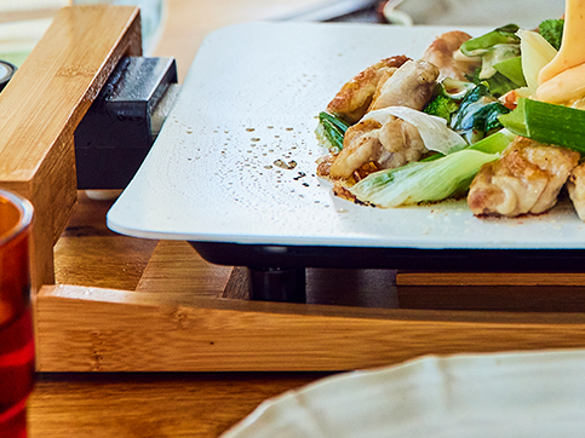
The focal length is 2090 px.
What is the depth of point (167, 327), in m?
0.756
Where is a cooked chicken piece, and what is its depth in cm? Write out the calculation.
Location: (389, 131)
Endpoints: (342, 179), (432, 65)
Apparent span = √((432 − 342)² + (179 − 65)²) = 145 px
True span ≈ 5.9 cm
Depth = focal length × true span ÷ apparent span = 2090 × 5.9 ÷ 145 = 85.0 cm
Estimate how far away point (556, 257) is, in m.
0.770
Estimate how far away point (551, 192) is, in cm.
80.2
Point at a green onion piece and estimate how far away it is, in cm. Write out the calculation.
Location: (430, 176)
Endpoints: (360, 200), (511, 138)
Apparent span = √((511 − 360)² + (200 − 138)²) = 163 px
True span ≈ 6.4 cm
Depth = focal length × true span ÷ apparent span = 2090 × 6.4 ÷ 163 = 82.1 cm
